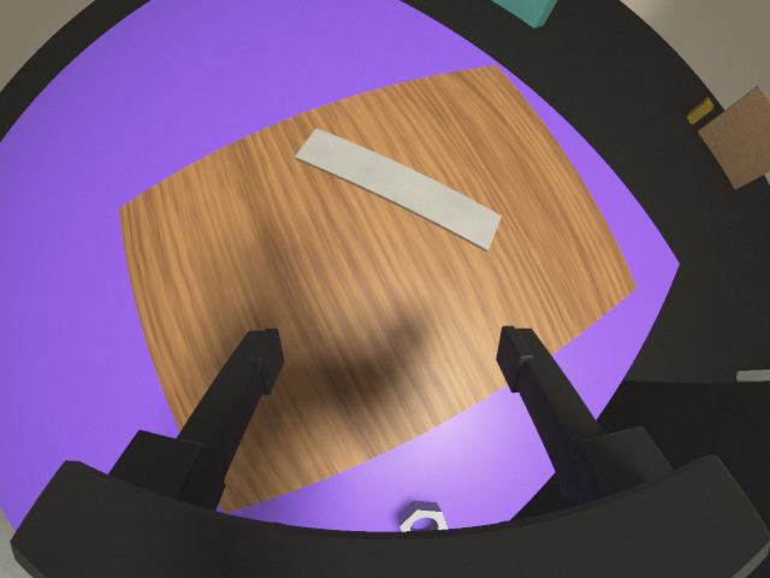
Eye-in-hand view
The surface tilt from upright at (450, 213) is 90°.
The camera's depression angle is 78°.
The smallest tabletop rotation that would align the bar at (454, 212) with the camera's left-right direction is 27°.
